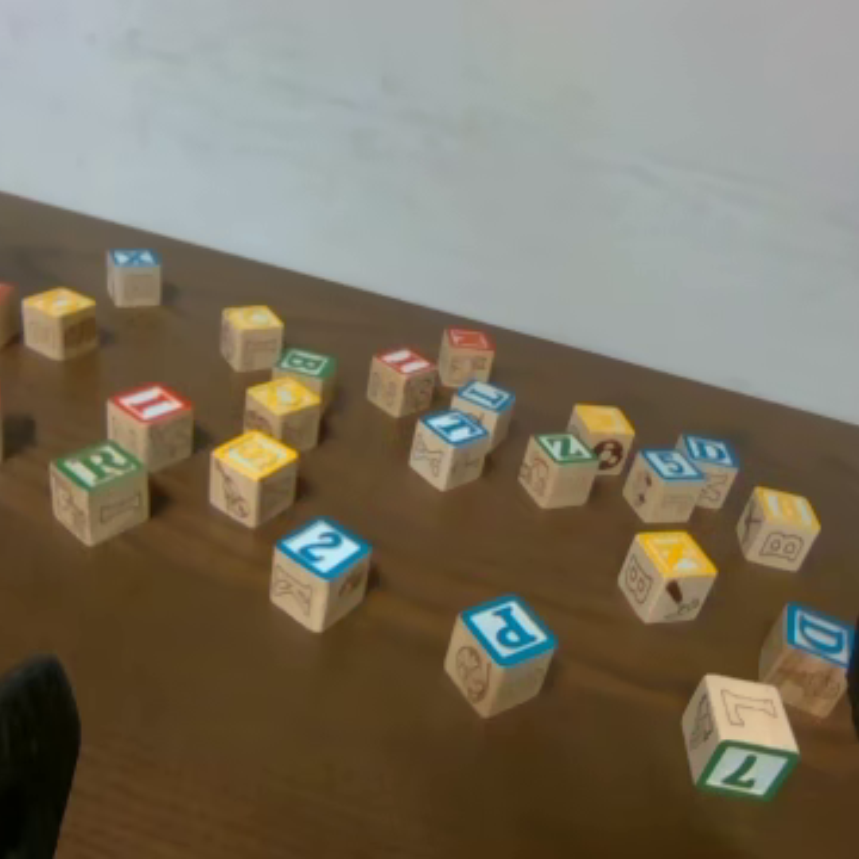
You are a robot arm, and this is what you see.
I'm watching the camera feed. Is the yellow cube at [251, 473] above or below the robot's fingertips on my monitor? above
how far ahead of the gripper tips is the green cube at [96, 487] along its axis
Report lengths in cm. 21.1
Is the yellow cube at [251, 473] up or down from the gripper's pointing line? down
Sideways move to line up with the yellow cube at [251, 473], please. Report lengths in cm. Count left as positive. 9.2
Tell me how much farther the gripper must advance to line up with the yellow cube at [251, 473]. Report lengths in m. 0.240
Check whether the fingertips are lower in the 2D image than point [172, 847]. no
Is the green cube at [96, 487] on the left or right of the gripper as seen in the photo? left
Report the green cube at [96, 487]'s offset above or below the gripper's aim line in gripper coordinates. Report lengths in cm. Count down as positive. 8.7
